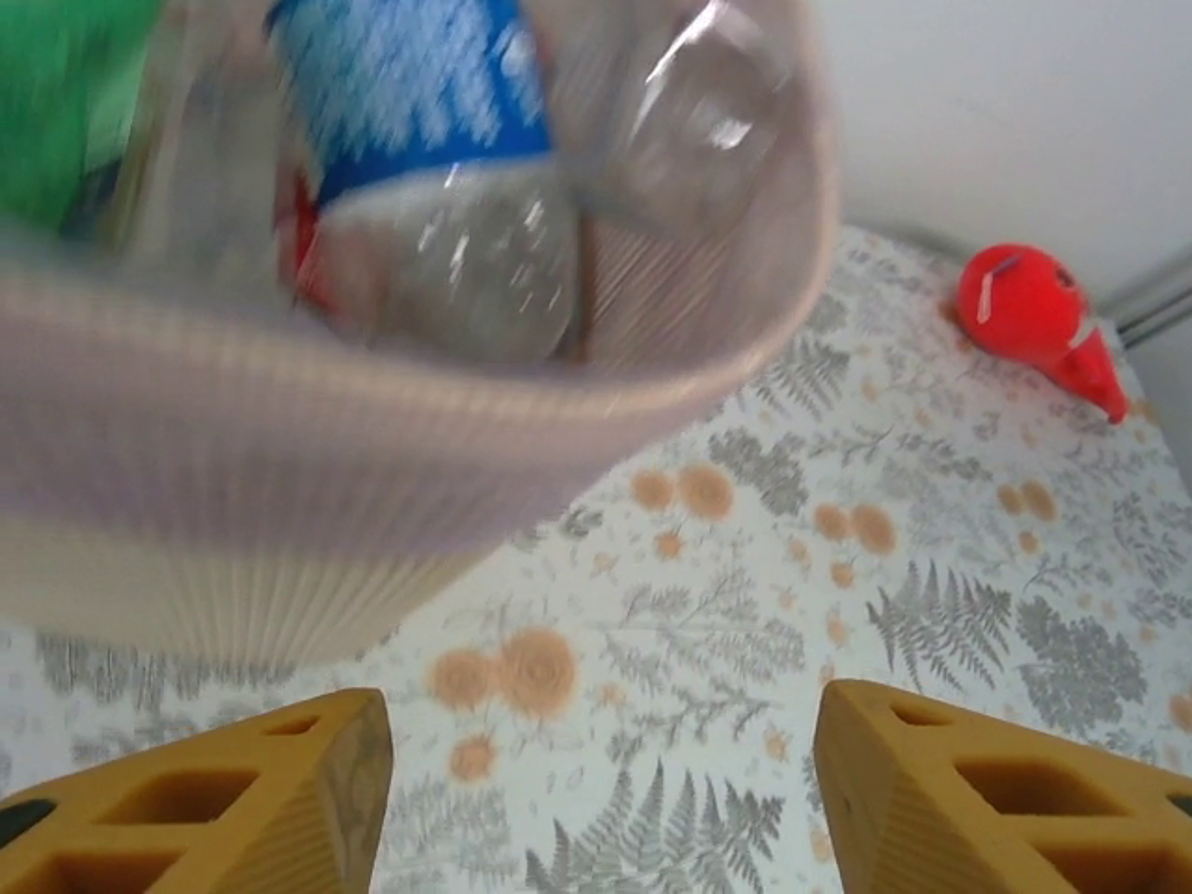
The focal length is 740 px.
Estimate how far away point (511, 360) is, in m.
0.185
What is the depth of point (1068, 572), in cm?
62.3
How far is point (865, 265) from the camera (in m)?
0.700
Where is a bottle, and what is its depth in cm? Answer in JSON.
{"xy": [416, 97], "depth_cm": 14.8}
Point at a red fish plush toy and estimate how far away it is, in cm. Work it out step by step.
Location: (1019, 302)
Edge pixels: (1033, 364), (1078, 285)
Span in the image = √((1078 - 1033)² + (364 - 285)²) = 91 px
Physical span ≈ 7.7 cm
Distance = focal length · physical span / span in the image = 740 · 7.7 / 91 = 62.6 cm
